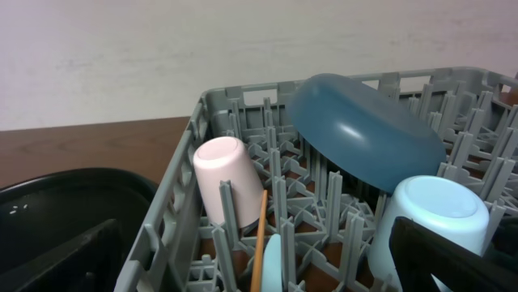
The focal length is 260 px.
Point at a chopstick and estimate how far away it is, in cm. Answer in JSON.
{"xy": [260, 244], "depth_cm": 24.9}
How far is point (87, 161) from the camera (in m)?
0.486
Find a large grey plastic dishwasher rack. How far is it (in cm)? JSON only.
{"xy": [457, 104], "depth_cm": 46.5}
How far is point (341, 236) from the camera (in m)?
0.278
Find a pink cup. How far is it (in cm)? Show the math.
Location: (222, 161)
Endpoints: (217, 137), (241, 226)
Size in the image = sqrt((241 - 217)^2 + (226 - 137)^2) = 92 px
True size: about 10.0 cm
Distance from the camera = focal length * true size / size in the image = 260 * 10.0 / 92 = 28.3 cm
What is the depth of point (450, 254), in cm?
6.7
